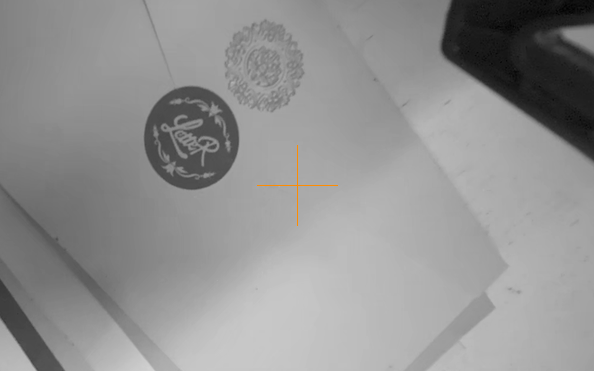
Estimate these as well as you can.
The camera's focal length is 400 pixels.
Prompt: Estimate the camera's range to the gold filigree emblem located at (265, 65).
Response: That's 0.135 m.

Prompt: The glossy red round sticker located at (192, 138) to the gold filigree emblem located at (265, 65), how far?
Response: 0.033 m

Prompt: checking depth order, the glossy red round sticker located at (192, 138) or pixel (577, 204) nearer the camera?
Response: It looks like the glossy red round sticker located at (192, 138) is nearer.

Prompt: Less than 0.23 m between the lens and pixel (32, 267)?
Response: yes

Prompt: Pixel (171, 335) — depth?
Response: It's roughly 0.138 m from the lens.

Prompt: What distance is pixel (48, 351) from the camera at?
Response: Depth: 0.124 m.

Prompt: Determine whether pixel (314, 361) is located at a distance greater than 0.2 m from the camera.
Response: no

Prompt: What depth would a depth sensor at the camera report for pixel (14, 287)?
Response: The depth is 0.117 m.

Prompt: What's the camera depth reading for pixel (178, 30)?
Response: I'd estimate 0.124 m.

